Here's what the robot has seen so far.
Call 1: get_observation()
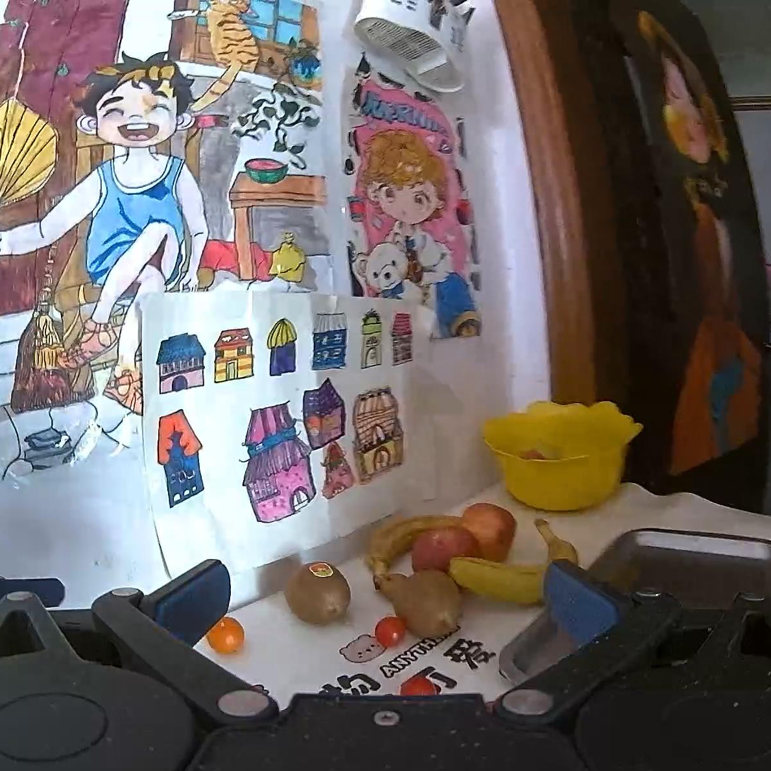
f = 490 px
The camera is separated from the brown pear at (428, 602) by 37.7 cm.
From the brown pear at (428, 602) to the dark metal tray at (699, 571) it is 28.1 cm.
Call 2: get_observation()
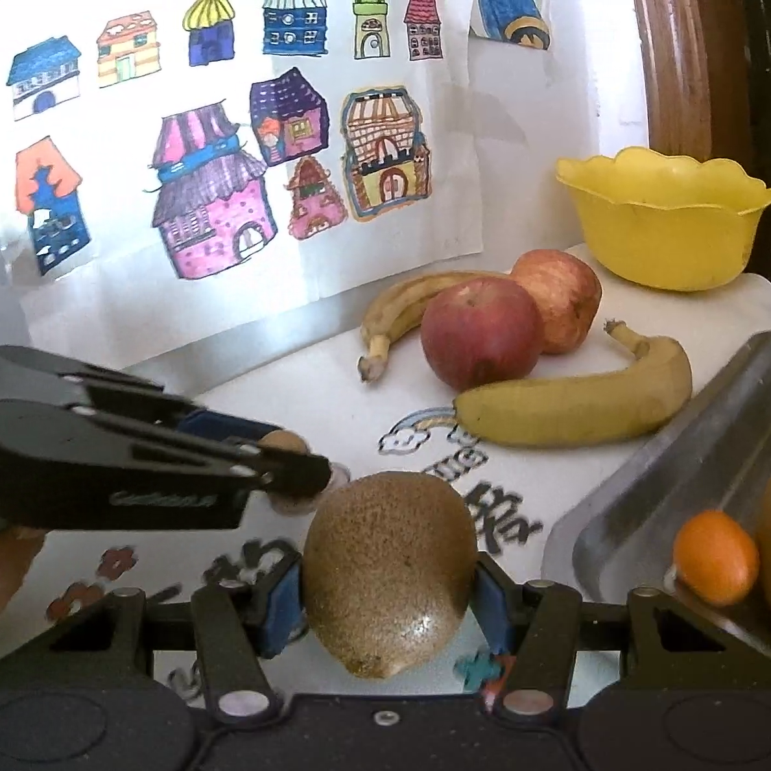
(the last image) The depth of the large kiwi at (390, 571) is 11.2 cm.
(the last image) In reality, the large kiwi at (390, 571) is 4.4 cm wide.
